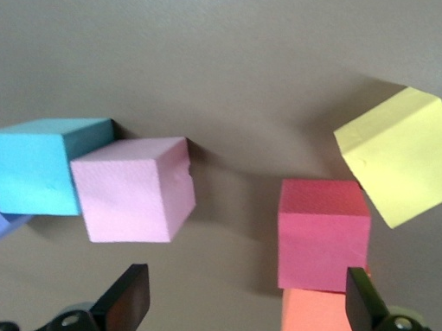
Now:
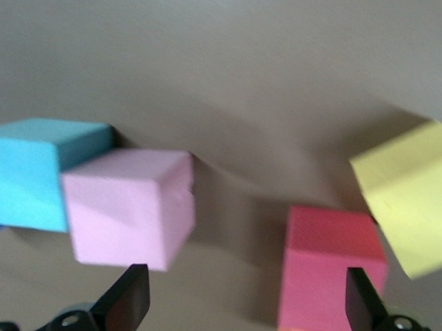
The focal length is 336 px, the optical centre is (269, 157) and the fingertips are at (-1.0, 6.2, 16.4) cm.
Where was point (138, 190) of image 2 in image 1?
[139, 168]
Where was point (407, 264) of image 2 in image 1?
[387, 214]
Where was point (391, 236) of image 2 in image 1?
[370, 190]
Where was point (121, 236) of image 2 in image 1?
[128, 214]
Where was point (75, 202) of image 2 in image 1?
[84, 186]
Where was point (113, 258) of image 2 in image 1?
[123, 235]
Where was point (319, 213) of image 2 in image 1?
[308, 182]
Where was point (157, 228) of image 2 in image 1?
[160, 203]
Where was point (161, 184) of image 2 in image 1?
[160, 162]
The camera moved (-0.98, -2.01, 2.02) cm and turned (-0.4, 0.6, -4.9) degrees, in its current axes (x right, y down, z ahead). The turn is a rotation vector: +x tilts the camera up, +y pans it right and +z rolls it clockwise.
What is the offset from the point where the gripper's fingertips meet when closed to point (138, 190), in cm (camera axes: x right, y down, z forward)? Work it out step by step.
Same point in image 1: (139, 168)
Lens distortion: small
Without the rotation = (139, 168) rotated by (0.4, -0.6, 4.9) degrees = (135, 154)
Parallax in y = 154 − 190 = -36 px
Pixels from centre = 154 − 157 = -3 px
Depth = (focal length × move down − pixels from centre × move ahead) / parallax = (336 × (-2.01) − (-3) × 2.02) / (-36) = (-675.36 − (-6.06)) / (-36) = -669.3 / (-36) = 18.6 cm
Right of the camera = (x − centre x) × depth / focal length = (138 − 269) × 18.6 / 336 = -7.3 cm
Down from the camera = (y − centre y) × depth / focal length = (190 − 157) × 18.6 / 336 = 1.8 cm
Offset = (right, down, depth) − fingertips = (-7.3, 1.8, 18.6) − (-1.0, 6.2, 16.4) = (-6.3, -4.4, 2.2) cm
Is that point where the fingertips would close? no
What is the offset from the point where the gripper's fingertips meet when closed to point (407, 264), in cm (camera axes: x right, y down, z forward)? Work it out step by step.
Same point in image 1: (387, 214)
Lens distortion: small
Without the rotation = (387, 214) rotated by (0.4, -0.6, 4.9) degrees = (378, 221)
Parallax in y = 221 − 264 = -43 px
Pixels from centre = 221 − 157 = 64 px
Depth = (focal length × move down − pixels from centre × move ahead) / parallax = (336 × (-2.01) − 64 × 2.02) / (-43) = (-675.36 − 129.28) / (-43) = -804.64 / (-43) = 18.7 cm
Right of the camera = (x − centre x) × depth / focal length = (407 − 269) × 18.7 / 336 = 7.7 cm
Down from the camera = (y − centre y) × depth / focal length = (264 − 157) × 18.7 / 336 = 6.0 cm
Offset = (right, down, depth) − fingertips = (7.7, 6.0, 18.7) − (-1.0, 6.2, 16.4) = (8.7, -0.2, 2.3) cm
Is that point where the fingertips would close? no
